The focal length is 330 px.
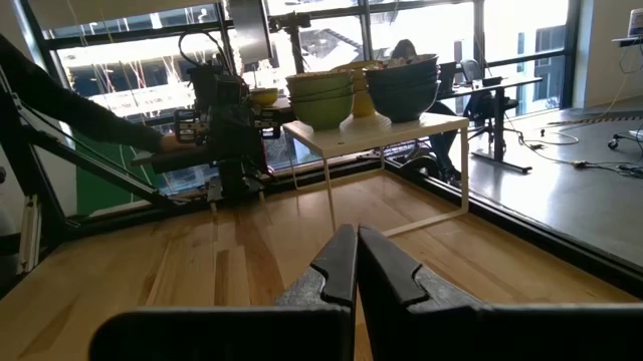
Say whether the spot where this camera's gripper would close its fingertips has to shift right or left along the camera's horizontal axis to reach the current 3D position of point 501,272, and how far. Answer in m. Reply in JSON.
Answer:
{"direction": "right", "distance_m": 0.194}

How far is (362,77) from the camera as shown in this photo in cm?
62.2

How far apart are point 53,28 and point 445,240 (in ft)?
12.16

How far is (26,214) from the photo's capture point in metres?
0.60

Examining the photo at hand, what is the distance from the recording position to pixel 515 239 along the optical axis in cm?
43.9

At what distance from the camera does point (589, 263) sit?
1.166ft

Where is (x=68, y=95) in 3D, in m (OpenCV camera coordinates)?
(-0.513, -0.170, 0.639)

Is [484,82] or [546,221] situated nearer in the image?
[546,221]

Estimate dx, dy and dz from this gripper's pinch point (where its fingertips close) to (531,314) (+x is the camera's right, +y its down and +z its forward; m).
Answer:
(0.012, -0.004, -0.074)

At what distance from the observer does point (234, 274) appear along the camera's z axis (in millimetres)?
459

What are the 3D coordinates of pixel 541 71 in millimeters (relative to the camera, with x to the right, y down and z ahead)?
(2841, -1468, 4309)

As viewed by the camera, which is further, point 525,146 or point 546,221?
point 525,146

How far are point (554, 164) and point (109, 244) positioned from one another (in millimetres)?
3385

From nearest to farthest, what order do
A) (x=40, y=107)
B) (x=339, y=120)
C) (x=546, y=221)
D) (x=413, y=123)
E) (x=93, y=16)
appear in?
(x=413, y=123), (x=339, y=120), (x=40, y=107), (x=546, y=221), (x=93, y=16)

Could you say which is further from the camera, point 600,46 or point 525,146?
point 600,46

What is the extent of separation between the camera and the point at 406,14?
3.57 metres

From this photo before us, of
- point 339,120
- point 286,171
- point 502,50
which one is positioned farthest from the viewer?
point 502,50

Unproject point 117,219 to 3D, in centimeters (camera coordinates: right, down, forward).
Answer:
(-45.4, 8.1, 69.7)

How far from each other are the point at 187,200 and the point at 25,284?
0.970 feet

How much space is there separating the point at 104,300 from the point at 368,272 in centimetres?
49.8

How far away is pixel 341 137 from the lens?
0.48 m

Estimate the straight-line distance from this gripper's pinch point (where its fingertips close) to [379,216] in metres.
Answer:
0.47

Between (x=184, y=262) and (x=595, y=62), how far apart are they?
214.94 inches

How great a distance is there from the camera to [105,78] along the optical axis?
296.8 centimetres

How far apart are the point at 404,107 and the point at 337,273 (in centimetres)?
46.7

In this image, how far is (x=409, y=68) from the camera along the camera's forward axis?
47.2 centimetres

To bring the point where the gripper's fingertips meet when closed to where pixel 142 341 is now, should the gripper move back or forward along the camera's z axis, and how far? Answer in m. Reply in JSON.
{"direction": "back", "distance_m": 0.074}
